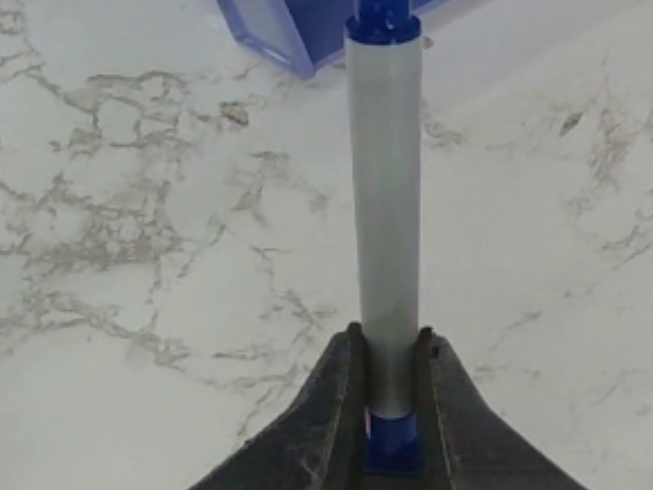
What's the camera's distance to the surface at (30, 321)? In metres, please.
=> 0.333
When you look at this photo, can you tell me which of the two, the surface at (523, 455) or the surface at (328, 102), is positioned farther away from the camera that took it?
=> surface at (328, 102)
If I'm looking through this camera, how far away is the surface at (439, 141)? In metres, please.
=> 0.367
